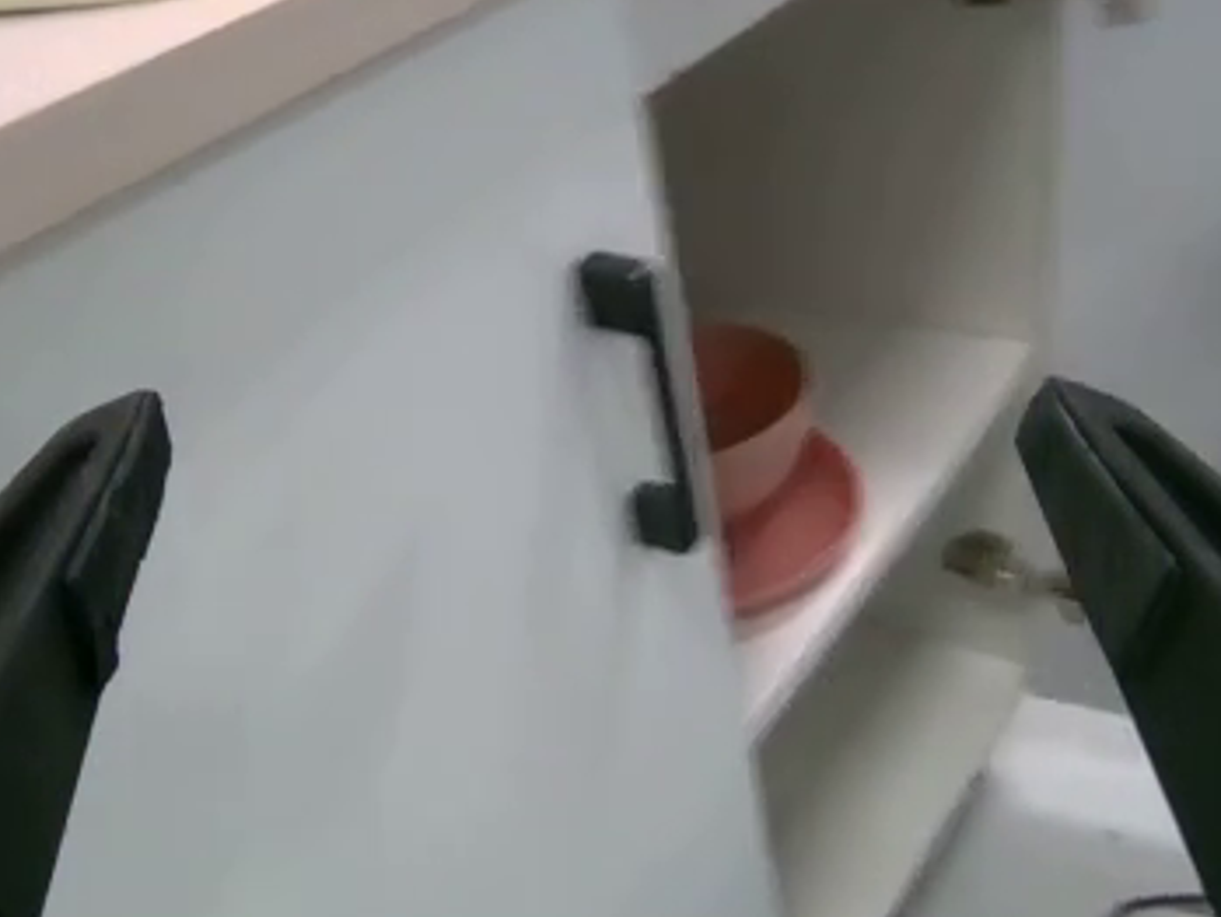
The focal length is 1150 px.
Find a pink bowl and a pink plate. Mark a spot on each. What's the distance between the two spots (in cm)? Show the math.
Pink bowl: at (746, 358), depth ≈ 65.9 cm
Pink plate: at (792, 533), depth ≈ 60.3 cm
Offset across the image ≈ 9.9 cm
Depth offset = 65.9 − 60.3 = 5.6 cm
Straight-line distance = √(offset across the image² + depth offset²) = √(9.9² + 5.6²) = 11.4 cm
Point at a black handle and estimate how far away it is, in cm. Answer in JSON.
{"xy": [613, 274], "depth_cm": 32.3}
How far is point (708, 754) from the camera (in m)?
0.452
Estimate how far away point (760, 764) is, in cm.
83.7
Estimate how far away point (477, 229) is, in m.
0.287
